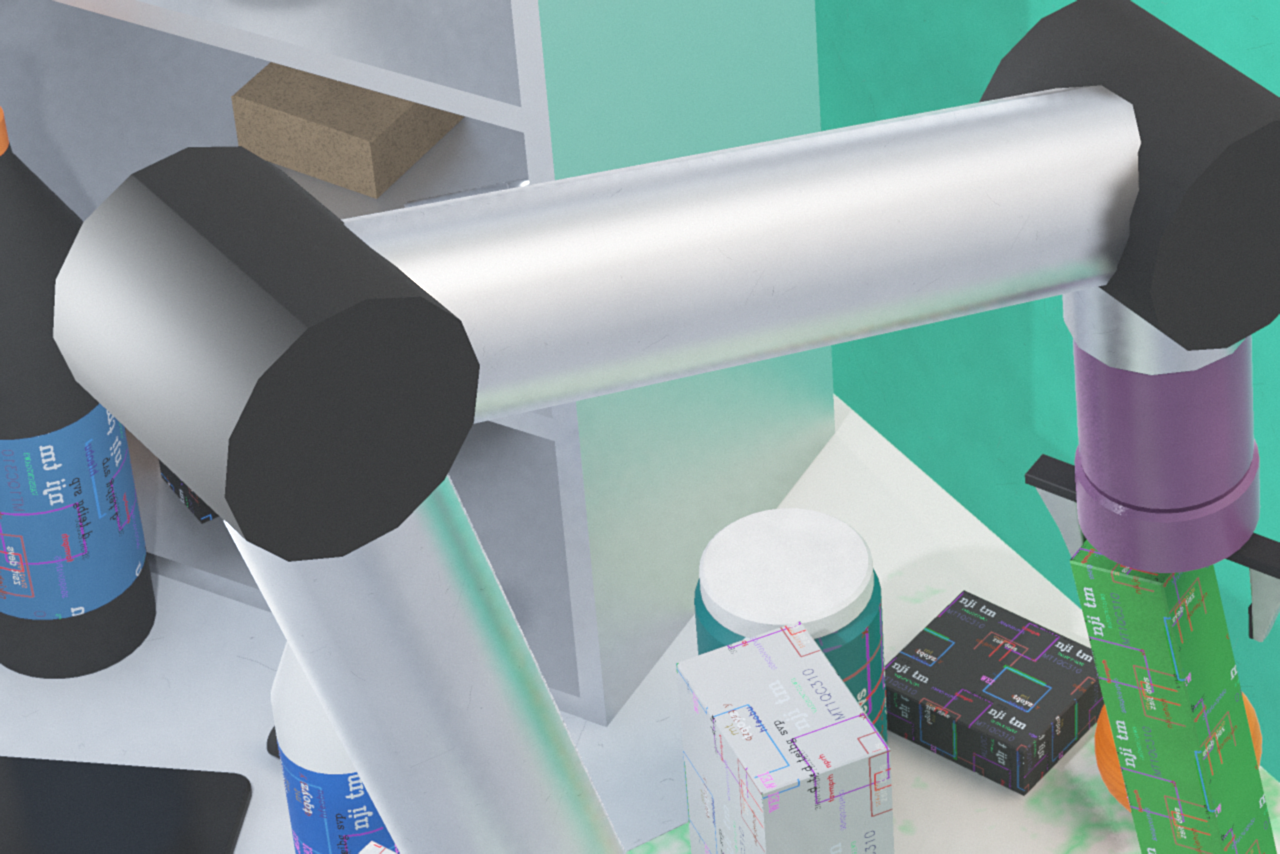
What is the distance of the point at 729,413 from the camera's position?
2228 millimetres

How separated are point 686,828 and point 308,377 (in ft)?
2.44

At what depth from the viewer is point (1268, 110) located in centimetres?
168.3

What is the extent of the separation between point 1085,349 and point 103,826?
0.62 metres

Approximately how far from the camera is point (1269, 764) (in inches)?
101.89

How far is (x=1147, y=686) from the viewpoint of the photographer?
1.90 meters

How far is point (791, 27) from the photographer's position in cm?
216.8

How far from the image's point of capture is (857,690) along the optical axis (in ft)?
6.81

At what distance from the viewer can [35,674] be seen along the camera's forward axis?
2.25m

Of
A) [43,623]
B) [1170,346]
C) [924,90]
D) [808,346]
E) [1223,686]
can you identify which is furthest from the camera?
[924,90]

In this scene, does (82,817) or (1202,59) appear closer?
(1202,59)

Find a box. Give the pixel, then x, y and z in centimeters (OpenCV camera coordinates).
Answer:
(993,692), at (16.7, 12.6, 216.0)

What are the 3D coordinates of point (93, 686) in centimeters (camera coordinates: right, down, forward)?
(-26.9, 12.8, 224.6)

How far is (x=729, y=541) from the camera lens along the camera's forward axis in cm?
207.9

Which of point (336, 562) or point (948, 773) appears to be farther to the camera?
point (948, 773)

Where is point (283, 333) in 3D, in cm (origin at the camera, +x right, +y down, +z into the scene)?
(-11.2, -2.9, 143.2)

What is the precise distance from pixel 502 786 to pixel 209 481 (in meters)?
0.23

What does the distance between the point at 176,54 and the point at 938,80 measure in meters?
0.49
